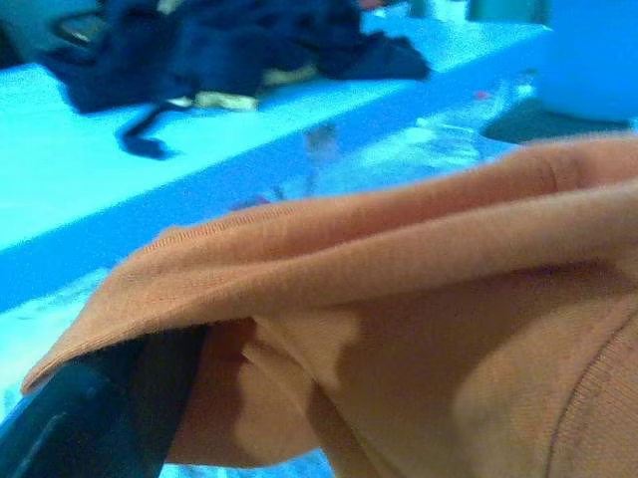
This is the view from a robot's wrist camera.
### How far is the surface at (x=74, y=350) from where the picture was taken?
About 2.4 inches.

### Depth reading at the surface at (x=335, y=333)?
I'd say 3.2 inches.

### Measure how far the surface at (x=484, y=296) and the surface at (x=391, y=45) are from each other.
Around 16.1 inches, point to point.

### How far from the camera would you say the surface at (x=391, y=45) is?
16.4 inches from the camera.

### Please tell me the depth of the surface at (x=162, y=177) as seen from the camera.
Depth: 11.1 inches.

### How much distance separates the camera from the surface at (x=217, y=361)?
3.7 inches, roughly.

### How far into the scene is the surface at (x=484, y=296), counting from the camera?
2.6 inches, roughly.

